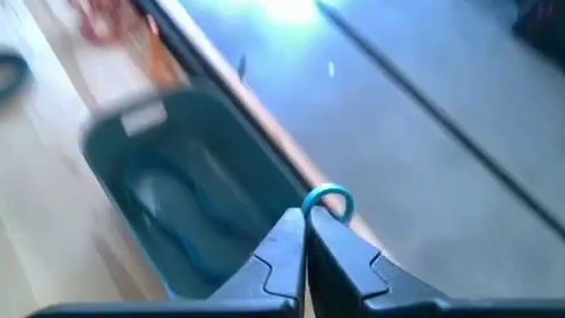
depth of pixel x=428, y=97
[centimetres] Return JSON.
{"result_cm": 177.8}
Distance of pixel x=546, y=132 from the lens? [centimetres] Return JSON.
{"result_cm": 183.1}
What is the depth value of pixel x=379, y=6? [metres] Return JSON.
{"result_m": 2.142}
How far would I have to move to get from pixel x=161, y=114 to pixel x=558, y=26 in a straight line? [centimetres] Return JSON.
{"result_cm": 258.2}
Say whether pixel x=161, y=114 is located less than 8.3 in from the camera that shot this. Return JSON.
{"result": false}
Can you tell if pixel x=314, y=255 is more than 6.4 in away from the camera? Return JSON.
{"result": false}
